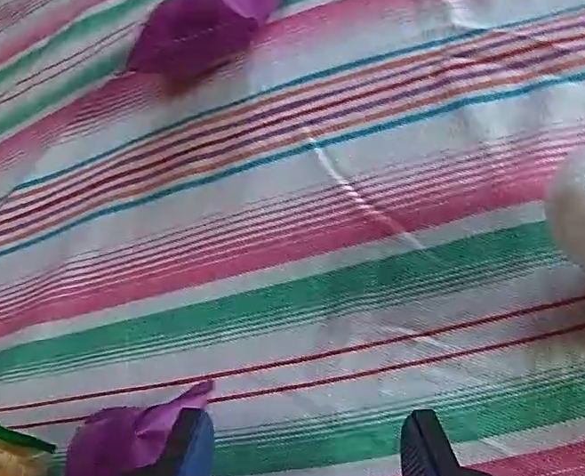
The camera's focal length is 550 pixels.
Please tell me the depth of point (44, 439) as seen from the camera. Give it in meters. 0.179
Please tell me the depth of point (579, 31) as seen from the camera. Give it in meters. 0.164
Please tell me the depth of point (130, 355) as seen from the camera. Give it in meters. 0.180
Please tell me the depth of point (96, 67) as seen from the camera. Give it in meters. 0.249
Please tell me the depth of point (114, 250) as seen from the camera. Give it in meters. 0.200
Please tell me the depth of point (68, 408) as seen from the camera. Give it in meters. 0.180
